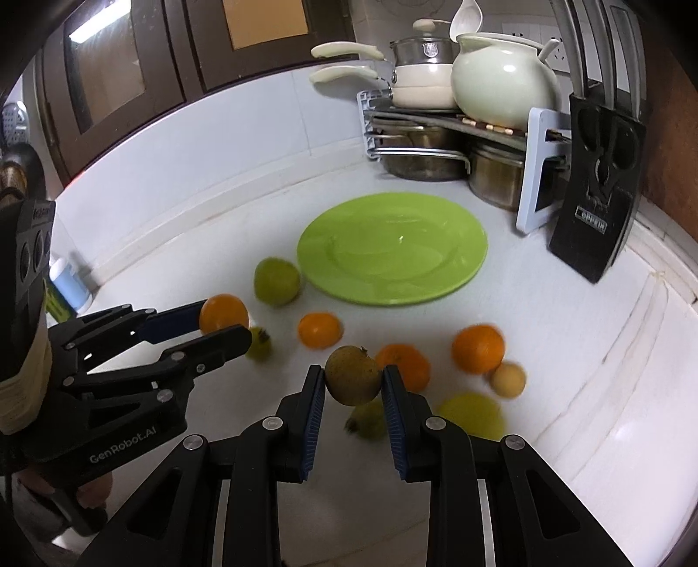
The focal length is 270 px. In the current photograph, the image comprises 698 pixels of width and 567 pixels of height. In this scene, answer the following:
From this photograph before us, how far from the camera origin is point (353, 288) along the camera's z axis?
0.26 metres

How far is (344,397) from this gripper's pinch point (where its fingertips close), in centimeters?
1.9

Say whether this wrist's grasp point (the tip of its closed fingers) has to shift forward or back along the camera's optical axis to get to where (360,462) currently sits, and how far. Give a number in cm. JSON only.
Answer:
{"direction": "forward", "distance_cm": 3.0}

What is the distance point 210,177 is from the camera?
1.474 feet

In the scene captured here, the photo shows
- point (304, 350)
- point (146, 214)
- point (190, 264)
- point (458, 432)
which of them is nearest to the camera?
point (458, 432)

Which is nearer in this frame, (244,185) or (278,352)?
(278,352)

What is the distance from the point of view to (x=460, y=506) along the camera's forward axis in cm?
4.3

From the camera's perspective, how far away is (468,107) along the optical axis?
25.8 cm

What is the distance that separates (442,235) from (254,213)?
0.33 m

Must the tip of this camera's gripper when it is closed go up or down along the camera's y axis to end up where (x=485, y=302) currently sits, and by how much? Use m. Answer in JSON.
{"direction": "up", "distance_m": 0.034}

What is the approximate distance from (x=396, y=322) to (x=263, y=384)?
0.13 m

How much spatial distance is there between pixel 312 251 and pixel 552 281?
0.28 m

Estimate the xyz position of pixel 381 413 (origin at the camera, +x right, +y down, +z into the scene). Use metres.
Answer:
(0.018, 0.072, 0.160)

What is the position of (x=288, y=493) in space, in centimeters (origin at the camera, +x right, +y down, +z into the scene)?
(-4.4, 13.4, 14.7)

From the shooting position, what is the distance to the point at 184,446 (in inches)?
2.35

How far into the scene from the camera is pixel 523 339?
0.20 m

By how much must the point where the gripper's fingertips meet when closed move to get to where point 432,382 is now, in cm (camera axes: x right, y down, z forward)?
(6.0, 2.6, 6.4)

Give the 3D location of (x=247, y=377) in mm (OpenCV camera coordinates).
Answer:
(-94, 69, 220)

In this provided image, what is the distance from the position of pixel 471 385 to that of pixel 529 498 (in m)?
0.15

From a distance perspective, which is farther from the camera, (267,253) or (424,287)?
(267,253)

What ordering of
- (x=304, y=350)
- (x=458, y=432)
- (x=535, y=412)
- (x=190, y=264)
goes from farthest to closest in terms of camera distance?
(x=190, y=264), (x=304, y=350), (x=535, y=412), (x=458, y=432)

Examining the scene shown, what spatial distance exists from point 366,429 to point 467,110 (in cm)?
37.4

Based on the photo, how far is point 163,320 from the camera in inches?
5.40

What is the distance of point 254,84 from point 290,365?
50.6 centimetres

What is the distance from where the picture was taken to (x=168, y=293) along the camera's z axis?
0.34 m

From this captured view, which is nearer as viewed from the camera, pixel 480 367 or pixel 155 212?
pixel 480 367

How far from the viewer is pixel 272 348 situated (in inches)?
9.41
